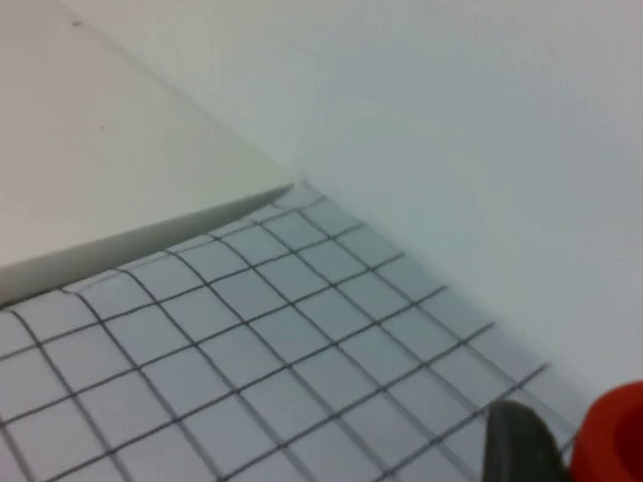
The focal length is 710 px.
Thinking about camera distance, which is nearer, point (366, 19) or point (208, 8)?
point (366, 19)

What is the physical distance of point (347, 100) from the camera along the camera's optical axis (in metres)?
0.569

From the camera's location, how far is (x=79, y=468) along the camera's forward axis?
378 mm

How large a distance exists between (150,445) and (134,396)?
40 mm

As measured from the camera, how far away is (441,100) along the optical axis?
0.493 m

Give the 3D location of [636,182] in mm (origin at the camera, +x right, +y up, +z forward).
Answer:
(178, 33, 403)

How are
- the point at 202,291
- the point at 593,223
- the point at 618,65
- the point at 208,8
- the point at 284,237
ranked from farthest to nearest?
the point at 208,8, the point at 284,237, the point at 202,291, the point at 593,223, the point at 618,65

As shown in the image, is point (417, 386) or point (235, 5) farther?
point (235, 5)

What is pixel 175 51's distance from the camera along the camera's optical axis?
761 mm

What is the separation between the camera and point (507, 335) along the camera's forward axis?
1.693 ft

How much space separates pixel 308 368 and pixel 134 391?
11.2 centimetres

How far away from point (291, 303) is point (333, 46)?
20.6cm

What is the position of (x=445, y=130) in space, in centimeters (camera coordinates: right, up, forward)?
(8.7, 7.8, 50.1)

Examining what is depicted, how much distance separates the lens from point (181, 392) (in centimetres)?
43.7

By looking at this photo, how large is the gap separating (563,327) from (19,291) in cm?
39.2

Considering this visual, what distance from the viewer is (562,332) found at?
1.559 ft

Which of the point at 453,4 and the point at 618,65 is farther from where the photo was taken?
the point at 453,4

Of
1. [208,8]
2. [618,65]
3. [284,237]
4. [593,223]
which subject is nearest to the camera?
[618,65]

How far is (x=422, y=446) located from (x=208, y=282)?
20.2 cm

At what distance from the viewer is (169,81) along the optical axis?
791mm

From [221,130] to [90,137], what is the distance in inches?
5.04

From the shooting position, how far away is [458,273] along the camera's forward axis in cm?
53.7

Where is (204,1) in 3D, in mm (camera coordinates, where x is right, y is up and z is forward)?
(-111, 228, 686)
